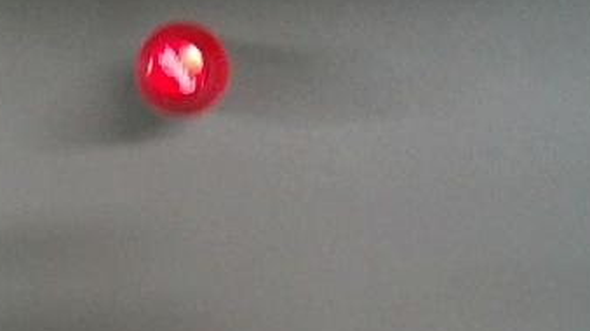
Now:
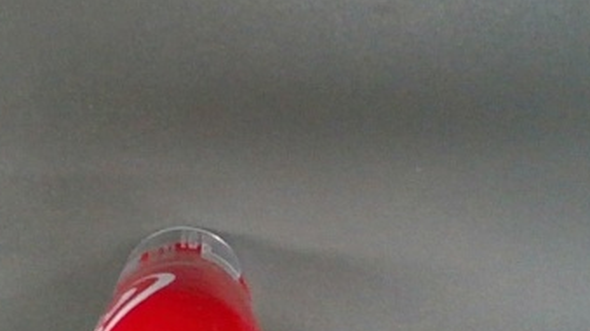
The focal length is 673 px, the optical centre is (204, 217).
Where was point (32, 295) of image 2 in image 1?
[93, 83]
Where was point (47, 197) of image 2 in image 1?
[99, 21]
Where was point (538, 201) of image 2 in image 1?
[394, 4]
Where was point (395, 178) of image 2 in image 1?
out of view
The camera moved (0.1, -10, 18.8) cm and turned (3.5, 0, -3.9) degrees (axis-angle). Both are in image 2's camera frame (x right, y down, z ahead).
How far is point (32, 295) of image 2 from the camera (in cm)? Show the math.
Same point in image 1: (93, 83)
Lens distortion: small
With the camera's turn undone = (93, 83) rotated by (-3.5, 0, 3.9) degrees = (102, 118)
Shift in y = 118 − 295 = -177 px
Pixels from centre = 118 − 217 = -99 px
Depth = (focal length × move down − pixels from centre × move ahead) / shift = (673 × (-10) − (-99) × 18.8) / (-177) = (-6730 − (-1861.2)) / (-177) = -4868.8 / (-177) = 27.5 cm
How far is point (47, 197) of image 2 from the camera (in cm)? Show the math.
Same point in image 1: (99, 21)
Lens distortion: small
With the camera's turn undone = (99, 21) rotated by (-3.5, 0, 3.9) degrees = (113, 58)
Shift in y = 58 − 197 = -139 px
Pixels from centre = 58 − 217 = -159 px
Depth = (focal length × move down − pixels from centre × move ahead) / shift = (673 × (-10) − (-159) × 18.8) / (-139) = (-6730 − (-2989.2)) / (-139) = -3740.8 / (-139) = 26.9 cm
